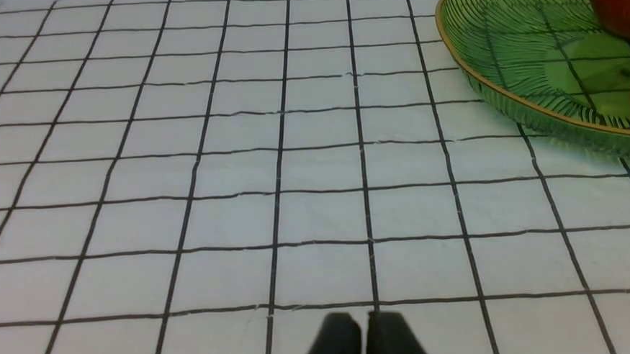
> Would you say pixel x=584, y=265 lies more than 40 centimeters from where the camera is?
nope
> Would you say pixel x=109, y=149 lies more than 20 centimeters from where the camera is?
yep
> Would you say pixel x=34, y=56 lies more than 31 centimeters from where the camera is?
yep
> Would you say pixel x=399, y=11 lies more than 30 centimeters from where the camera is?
yep
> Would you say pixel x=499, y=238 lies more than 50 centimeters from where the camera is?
nope
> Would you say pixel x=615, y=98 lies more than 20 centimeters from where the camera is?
yep
